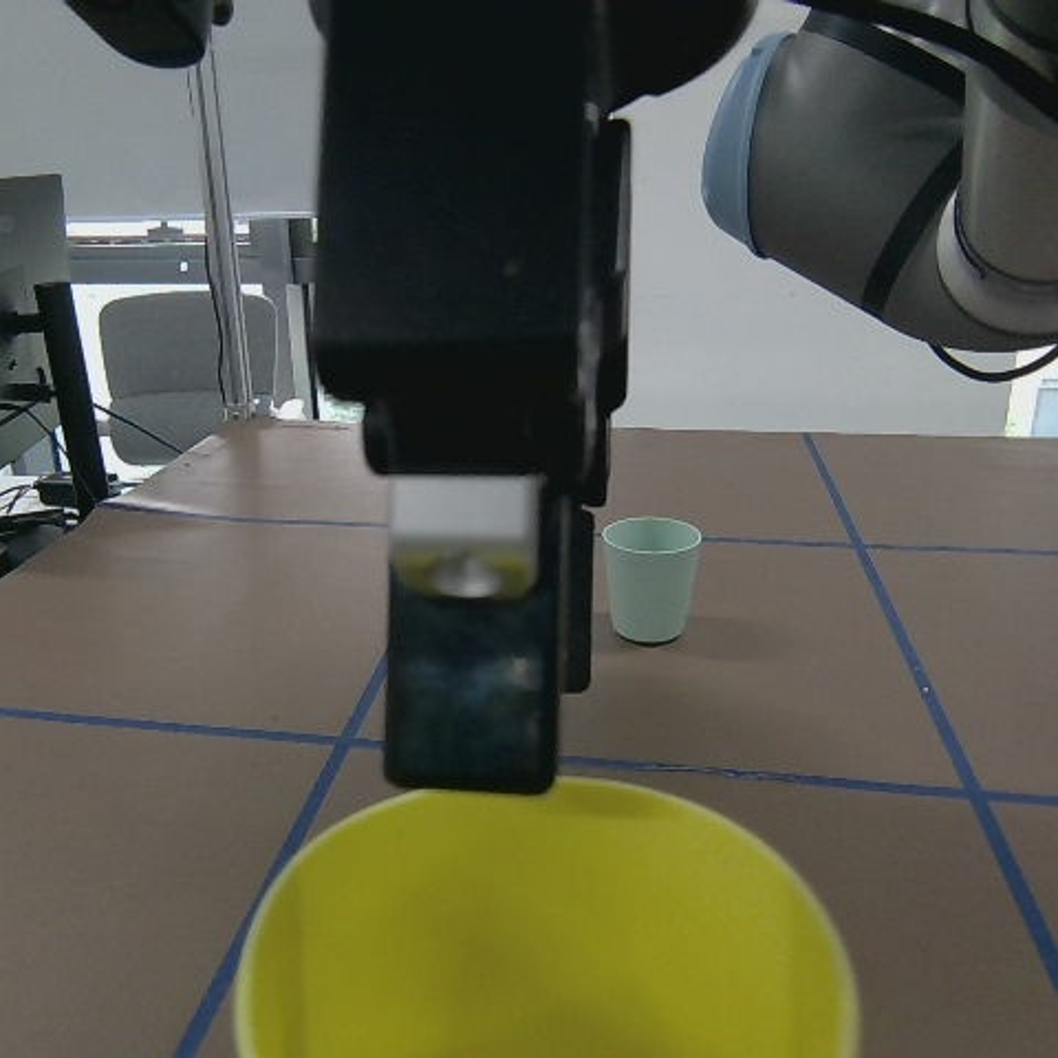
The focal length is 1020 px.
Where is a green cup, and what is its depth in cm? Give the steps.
Location: (651, 552)
Edges: (650, 516), (663, 643)
Span in the image = sqrt((663 - 650)**2 + (643 - 516)**2) = 128 px
Physical span ~ 10.5 cm
Distance = focal length * physical span / span in the image = 1020 * 10.5 / 128 = 83.7 cm
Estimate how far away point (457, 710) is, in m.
0.124
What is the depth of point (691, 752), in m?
0.675
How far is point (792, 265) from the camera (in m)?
0.453
